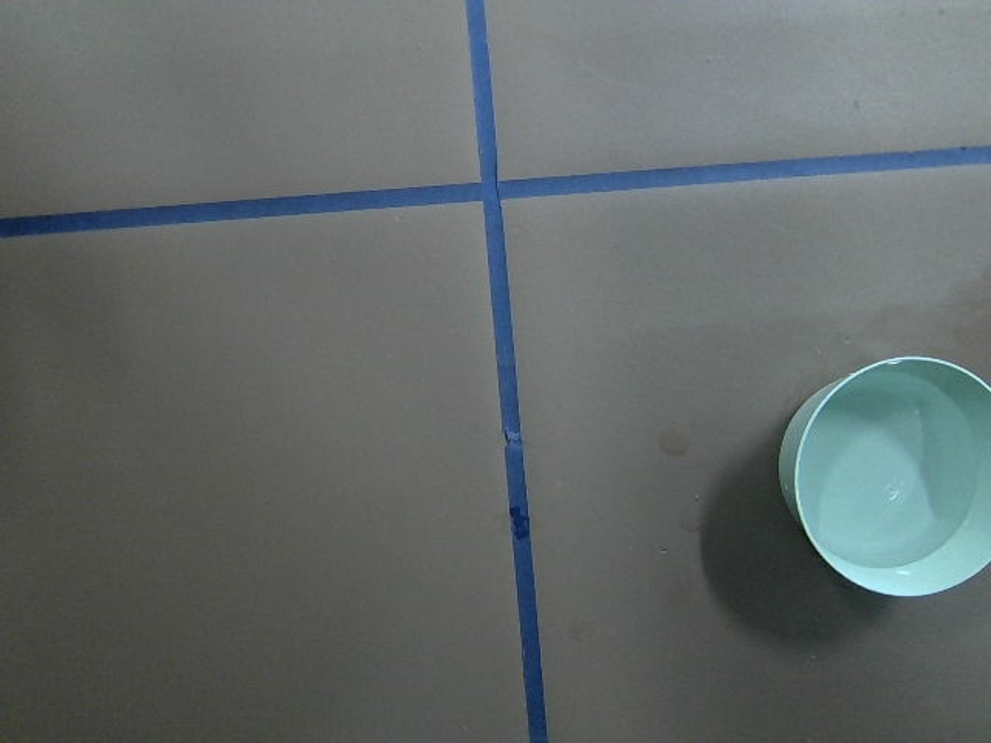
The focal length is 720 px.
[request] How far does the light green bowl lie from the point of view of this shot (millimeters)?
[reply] roughly 396 mm
